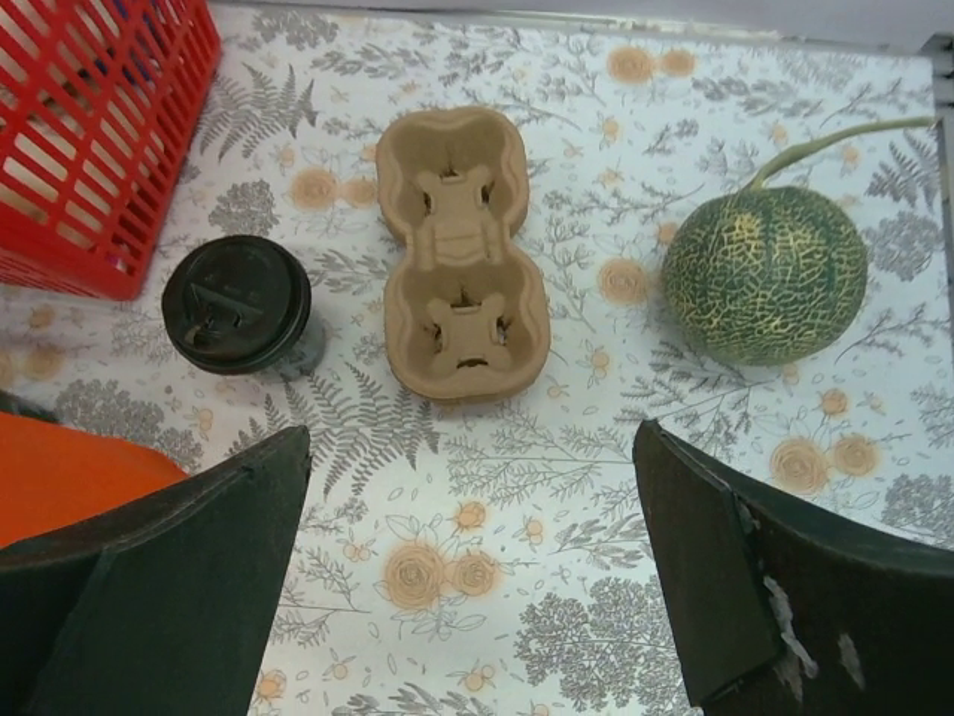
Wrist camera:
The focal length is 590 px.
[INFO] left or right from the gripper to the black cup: left
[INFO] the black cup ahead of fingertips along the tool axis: 0.17 m
